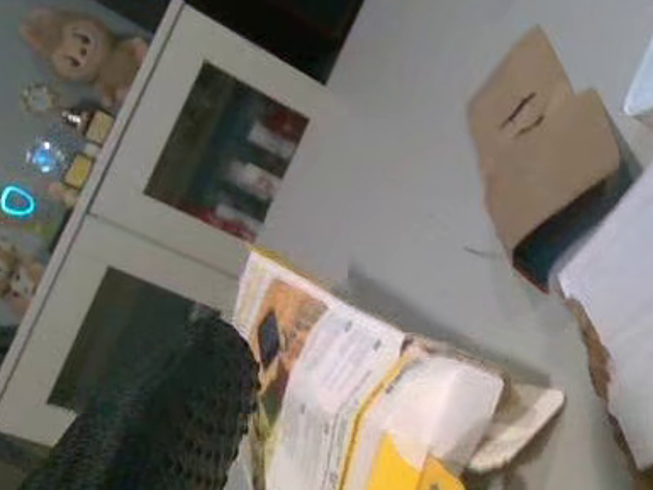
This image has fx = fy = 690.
Prompt: Checking: how far is pixel (51, 367) from my camera right now?
Response: about 1059 mm

Prompt: How much is the distance from the carton located at (351, 475) to pixel (128, 458)?
Response: about 155 mm

Prompt: Which is closest to the camera between pixel (82, 312) and the carton located at (351, 475)?
Response: the carton located at (351, 475)

Prompt: Find the distance between pixel (558, 307) and the camera.
Response: about 214 mm

Prompt: distance camera pixel (489, 78)
Response: about 339 mm

Prompt: Looking at this photo, what's the depth of pixel (594, 80)?
Response: about 255 mm

Prompt: Tell me the distance from the viewpoint to pixel (531, 443).
Response: about 197 mm

Prompt: How much distance separates the camera from pixel (128, 458)?
Response: about 67 mm

